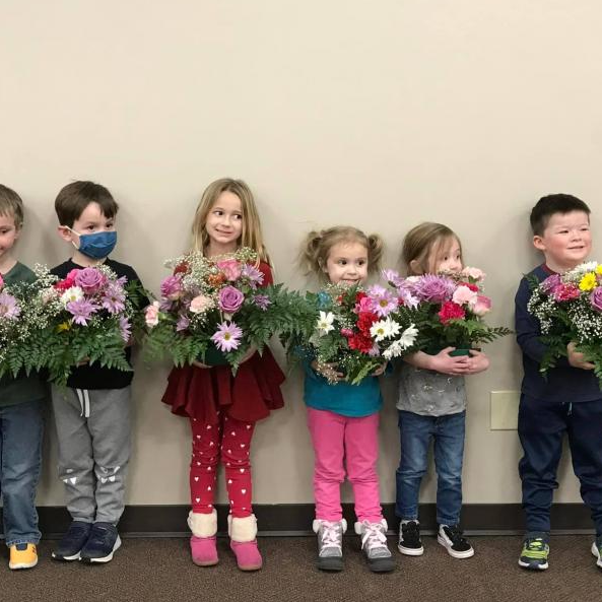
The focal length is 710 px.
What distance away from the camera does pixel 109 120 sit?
9.85 ft

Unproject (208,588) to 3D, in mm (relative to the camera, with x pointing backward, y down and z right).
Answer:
(-2735, 1105, -356)

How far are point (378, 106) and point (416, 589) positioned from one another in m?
1.96

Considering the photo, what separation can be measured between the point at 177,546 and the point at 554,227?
2.10 metres

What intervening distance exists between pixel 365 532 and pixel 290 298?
41.2 inches

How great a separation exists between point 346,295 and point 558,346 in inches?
33.3

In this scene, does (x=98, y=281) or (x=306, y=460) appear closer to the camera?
(x=98, y=281)

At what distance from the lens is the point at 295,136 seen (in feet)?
9.90

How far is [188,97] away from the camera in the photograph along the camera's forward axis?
2989 mm

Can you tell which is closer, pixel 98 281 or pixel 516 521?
pixel 98 281

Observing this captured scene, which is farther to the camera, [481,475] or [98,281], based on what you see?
[481,475]

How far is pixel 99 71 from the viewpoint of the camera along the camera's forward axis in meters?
2.98

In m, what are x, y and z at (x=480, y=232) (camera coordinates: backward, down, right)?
(-3.09, -0.30, 0.79)

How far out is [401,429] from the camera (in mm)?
3065

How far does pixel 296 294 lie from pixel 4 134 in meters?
1.45

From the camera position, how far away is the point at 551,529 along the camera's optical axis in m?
3.21

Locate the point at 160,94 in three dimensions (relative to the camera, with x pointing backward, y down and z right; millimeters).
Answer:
(-2986, -879, -597)

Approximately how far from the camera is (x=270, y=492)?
319 centimetres

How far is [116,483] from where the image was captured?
9.95 feet

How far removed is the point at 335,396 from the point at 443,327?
1.74 ft

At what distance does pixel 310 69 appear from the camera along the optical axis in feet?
9.79
